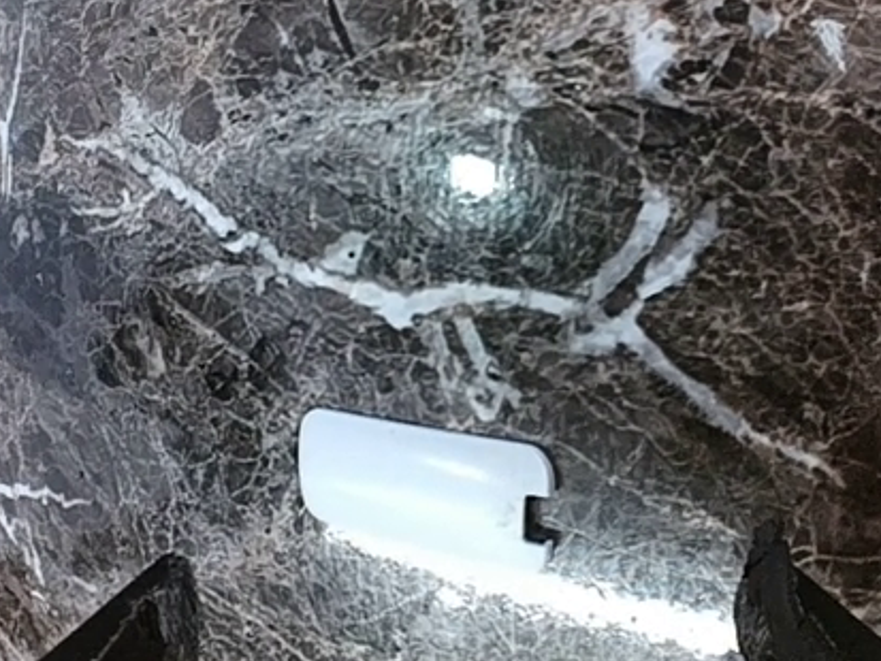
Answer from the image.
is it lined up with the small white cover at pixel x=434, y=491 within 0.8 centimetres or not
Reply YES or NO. NO
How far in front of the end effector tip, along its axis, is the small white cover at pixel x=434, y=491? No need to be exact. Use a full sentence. To be level with the small white cover at pixel x=434, y=491, the gripper must still advance 4 centimetres.
